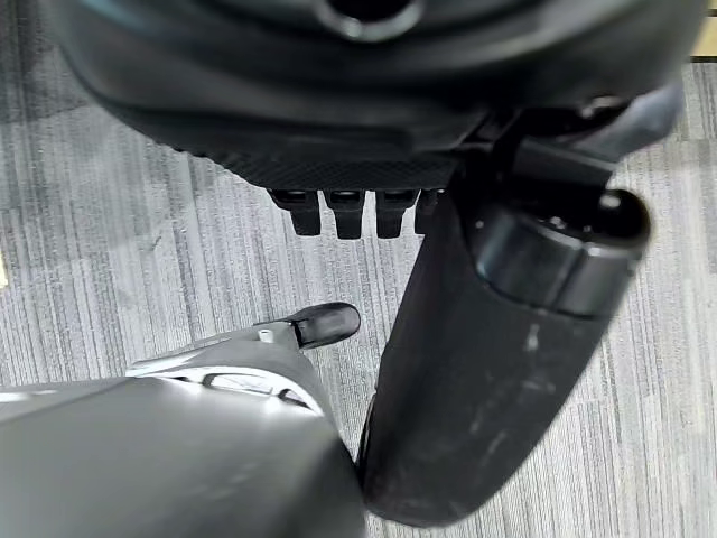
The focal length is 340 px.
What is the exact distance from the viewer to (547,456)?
67.1cm

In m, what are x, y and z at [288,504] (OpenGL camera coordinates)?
(-0.019, -0.049, -0.075)

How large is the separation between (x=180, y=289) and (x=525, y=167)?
64.1cm

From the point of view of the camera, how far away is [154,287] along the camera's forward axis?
1.898 feet

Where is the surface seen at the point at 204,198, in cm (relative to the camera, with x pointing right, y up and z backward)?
(-29.4, 14.3, -58.6)

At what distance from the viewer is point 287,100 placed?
0.05 metres

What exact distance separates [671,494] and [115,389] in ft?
3.35

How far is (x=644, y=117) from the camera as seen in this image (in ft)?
0.14

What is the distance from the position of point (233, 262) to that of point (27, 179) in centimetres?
35.1

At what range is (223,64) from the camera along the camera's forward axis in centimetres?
4.2

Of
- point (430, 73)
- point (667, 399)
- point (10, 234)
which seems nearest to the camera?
point (430, 73)

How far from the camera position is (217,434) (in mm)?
85

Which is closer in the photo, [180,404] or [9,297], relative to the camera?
[180,404]

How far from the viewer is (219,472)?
2.96 inches

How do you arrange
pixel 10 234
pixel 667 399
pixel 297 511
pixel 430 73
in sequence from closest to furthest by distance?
pixel 430 73, pixel 297 511, pixel 10 234, pixel 667 399

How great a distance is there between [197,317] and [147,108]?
1.992 ft

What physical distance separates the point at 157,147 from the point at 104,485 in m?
0.66

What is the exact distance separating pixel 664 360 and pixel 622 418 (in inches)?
5.99

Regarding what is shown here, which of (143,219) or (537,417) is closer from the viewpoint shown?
(537,417)

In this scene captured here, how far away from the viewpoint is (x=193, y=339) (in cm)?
58.7

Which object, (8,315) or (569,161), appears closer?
(569,161)

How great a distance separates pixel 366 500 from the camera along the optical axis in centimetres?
9.3

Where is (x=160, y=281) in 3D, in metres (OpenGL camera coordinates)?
(-0.365, 0.001, -0.579)
